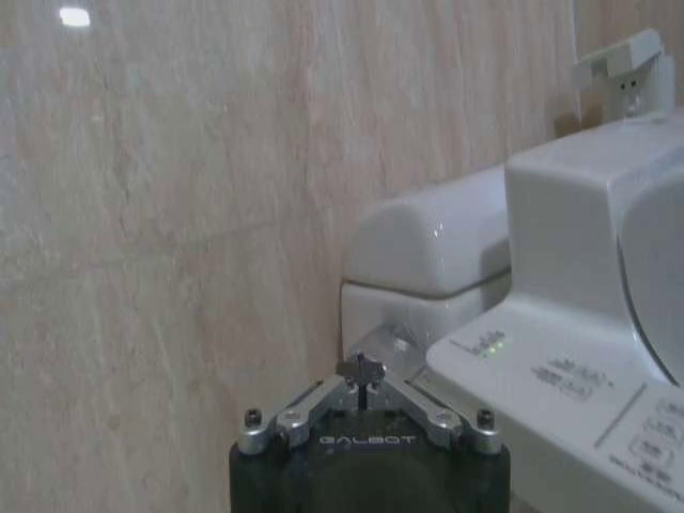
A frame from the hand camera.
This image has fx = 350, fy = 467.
Relative to the camera, the point at <416, 463> sits at a depth of 0.117 m.
When the panel near <577, 416> and the beige tiled wall near <159, 213> are compared by camera distance, the farther is the beige tiled wall.
Of the point at <541, 102> and the point at <457, 253>, the shallower in depth is the point at <457, 253>.
In camera coordinates, the point at <657, 327> has a depth of 0.168 m.
From where the picture was taken, the point at <434, 327> is about 0.267 m away.
The scene depth at the point at <65, 34> is 0.277 m.
From the viewpoint of this photo, the point at <283, 362> is 0.370 m away.
The direct distance between the panel near <577, 416> and the beige tiled wall near <159, 213> works out to 0.322 m.
